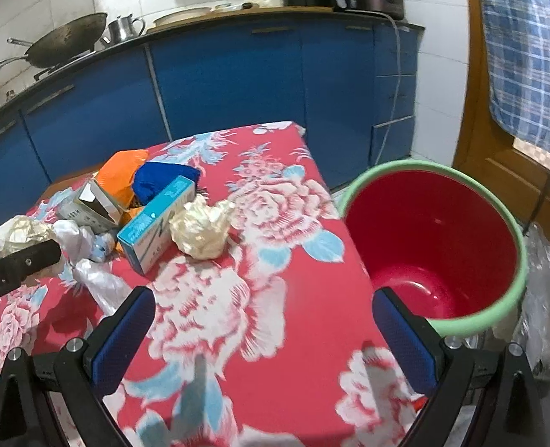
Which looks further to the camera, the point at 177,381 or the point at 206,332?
the point at 206,332

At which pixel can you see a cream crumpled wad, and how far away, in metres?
(202,228), 0.188 metres

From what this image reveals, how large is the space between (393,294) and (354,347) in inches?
2.89

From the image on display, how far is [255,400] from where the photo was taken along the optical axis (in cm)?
13.0

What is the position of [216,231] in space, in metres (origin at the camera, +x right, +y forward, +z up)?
(-0.046, 0.201, -0.007)

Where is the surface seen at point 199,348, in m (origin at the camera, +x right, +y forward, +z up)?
(-0.052, 0.159, -0.088)

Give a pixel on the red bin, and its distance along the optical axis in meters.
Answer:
(435,247), 0.385 meters

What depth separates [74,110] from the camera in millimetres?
458

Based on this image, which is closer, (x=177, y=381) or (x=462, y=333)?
(x=177, y=381)

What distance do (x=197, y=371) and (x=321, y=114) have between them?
91.9cm

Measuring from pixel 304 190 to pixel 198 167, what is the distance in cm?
16.8

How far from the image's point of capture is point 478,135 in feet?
2.975

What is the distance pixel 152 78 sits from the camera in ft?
1.755

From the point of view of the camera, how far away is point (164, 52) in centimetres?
50.9

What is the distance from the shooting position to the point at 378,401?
0.118 meters

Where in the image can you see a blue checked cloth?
[535,41]

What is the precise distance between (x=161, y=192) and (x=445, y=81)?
1377 mm

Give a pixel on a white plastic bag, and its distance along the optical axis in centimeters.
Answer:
(96,267), 18.5 centimeters

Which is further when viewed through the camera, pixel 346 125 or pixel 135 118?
pixel 346 125

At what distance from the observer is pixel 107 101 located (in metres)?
0.499

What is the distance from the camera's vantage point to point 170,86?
0.571m
